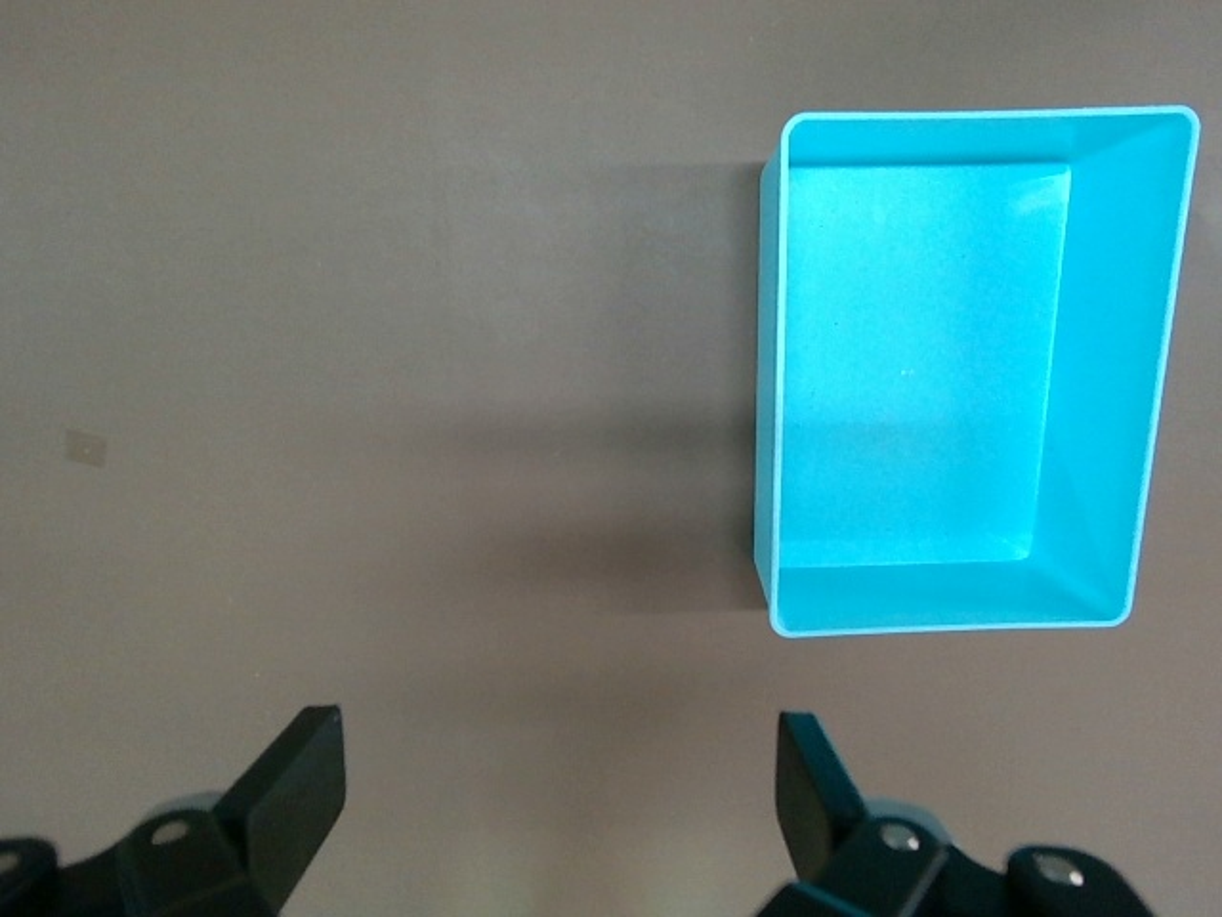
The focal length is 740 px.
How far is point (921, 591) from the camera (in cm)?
52.9
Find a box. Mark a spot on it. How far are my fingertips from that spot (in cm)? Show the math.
Where the fingertips would meet: at (567, 730), depth ≈ 16.4 cm
Box: at (1098, 384), depth ≈ 49.6 cm
Forward = object depth - fingertip depth = 49.6 - 16.4 = 33.2 cm
Right of the fingertips ≈ 33.8 cm
Down from the fingertips ≈ -11.2 cm
Total distance = √(forward² + right² + down²) = √(33.2² + 33.8² + (-11.2)²) = 48.7 cm
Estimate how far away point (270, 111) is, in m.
0.500
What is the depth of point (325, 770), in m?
0.143
